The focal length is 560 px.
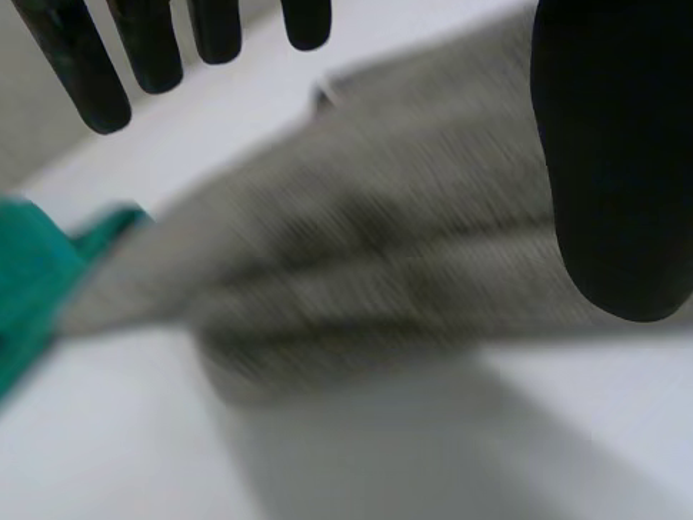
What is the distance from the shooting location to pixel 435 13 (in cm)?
45.0

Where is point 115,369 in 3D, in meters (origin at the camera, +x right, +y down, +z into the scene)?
(-0.117, 0.055, 0.278)

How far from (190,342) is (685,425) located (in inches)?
7.89

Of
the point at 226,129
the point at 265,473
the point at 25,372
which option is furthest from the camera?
the point at 226,129

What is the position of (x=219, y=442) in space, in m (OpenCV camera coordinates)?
(-0.050, 0.071, 0.218)

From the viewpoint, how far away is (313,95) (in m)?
0.43

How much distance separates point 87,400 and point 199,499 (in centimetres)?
9.9

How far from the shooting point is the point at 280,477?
0.20 m

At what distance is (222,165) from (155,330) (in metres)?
0.16

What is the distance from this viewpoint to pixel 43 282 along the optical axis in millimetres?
349

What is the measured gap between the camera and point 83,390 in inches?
10.89

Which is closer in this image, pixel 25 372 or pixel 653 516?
pixel 653 516

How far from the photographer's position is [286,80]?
0.49 meters

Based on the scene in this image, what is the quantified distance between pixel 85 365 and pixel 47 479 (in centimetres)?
6.6

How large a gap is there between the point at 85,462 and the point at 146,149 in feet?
1.15

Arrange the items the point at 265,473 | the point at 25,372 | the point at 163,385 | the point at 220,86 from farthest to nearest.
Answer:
the point at 220,86
the point at 25,372
the point at 163,385
the point at 265,473

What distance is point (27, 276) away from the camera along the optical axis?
352 millimetres

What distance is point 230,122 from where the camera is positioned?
0.47 m

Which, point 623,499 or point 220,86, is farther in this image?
point 220,86

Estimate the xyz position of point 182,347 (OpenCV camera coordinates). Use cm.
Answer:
(-7.9, 4.2, 26.8)

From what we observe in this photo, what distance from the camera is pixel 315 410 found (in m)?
0.21

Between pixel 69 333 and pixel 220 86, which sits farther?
pixel 220 86

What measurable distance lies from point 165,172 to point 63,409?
230 mm
